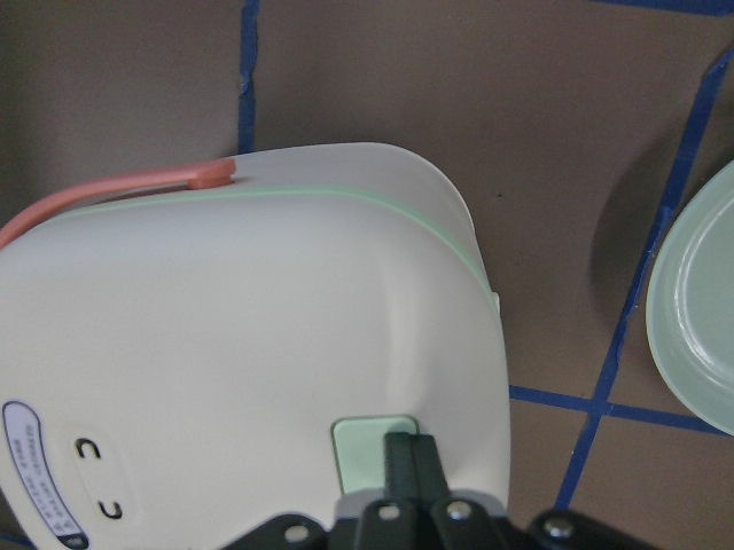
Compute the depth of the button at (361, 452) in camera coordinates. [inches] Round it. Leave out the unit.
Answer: 6
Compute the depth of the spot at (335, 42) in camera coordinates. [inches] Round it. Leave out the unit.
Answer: 11
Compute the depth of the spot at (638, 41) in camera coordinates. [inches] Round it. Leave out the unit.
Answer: 11
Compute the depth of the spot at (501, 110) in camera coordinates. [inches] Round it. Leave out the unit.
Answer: 11
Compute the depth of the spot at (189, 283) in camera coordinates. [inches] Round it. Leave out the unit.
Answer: 6
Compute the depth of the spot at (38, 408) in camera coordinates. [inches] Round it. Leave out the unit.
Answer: 6
